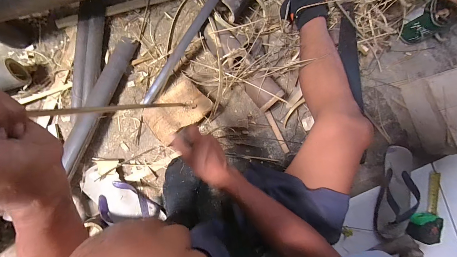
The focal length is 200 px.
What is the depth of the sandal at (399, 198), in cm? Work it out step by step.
Opposite edges: (403, 146), (385, 240)
Physical size ≈ 27.2 cm
Apparent size = √((403 − 385)² + (240 − 146)²) = 96 px
Distance from the camera = focal length × physical size / apparent size = 200 × 27.2 / 96 = 56.7 cm
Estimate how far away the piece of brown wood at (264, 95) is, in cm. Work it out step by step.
Opposite edges: (247, 80), (270, 107)
Physical size ≈ 10.0 cm
Apparent size = √((270 − 247)² + (107 − 80)²) = 35 px
Distance from the camera = focal length × physical size / apparent size = 200 × 10.0 / 35 = 57.1 cm
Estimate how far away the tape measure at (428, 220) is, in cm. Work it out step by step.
Opposite edges: (440, 173), (416, 240)
Physical size ≈ 20.5 cm
Apparent size = √((440 − 416)² + (240 − 173)²) = 71 px
Distance from the camera = focal length × physical size / apparent size = 200 × 20.5 / 71 = 57.7 cm
